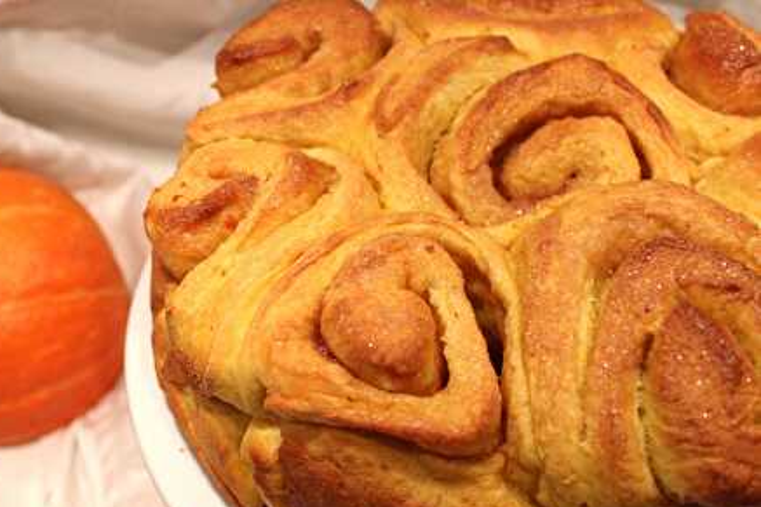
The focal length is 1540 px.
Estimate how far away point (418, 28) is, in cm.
53.0
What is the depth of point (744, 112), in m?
0.494
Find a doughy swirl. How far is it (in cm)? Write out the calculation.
Pixel: (551, 140)
Edge pixels: (431, 169), (660, 115)
Size in the image = sqrt((660 - 431)**2 + (169 - 115)**2) = 235 px
True size ~ 7.3 cm
Distance = focal length * true size / size in the image = 1540 * 7.3 / 235 = 47.8 cm
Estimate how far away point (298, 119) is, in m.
0.501
